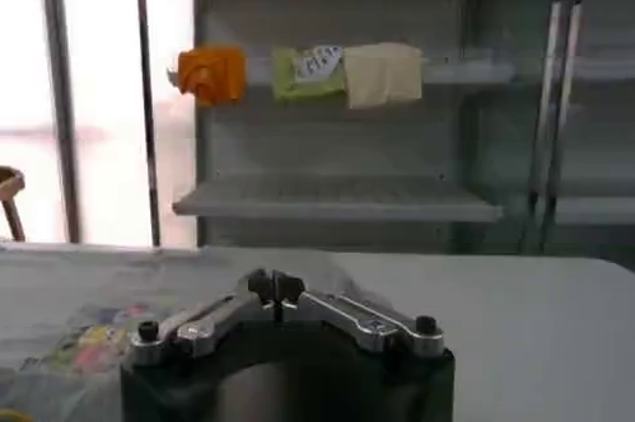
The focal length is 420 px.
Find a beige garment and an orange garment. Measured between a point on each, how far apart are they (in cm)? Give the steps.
Beige garment: at (383, 65), depth ≈ 107.3 cm
Orange garment: at (211, 65), depth ≈ 111.4 cm
Difference in the image plane ≈ 44.3 cm
Depth difference = 111.4 - 107.3 = 4.1 cm
Straight-line distance = sqrt(difference in the image plane^2 + depth difference^2) = sqrt(44.3^2 + 4.1^2) = 44.5 cm
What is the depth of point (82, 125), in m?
1.866
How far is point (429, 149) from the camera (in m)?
1.449
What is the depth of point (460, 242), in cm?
144.6
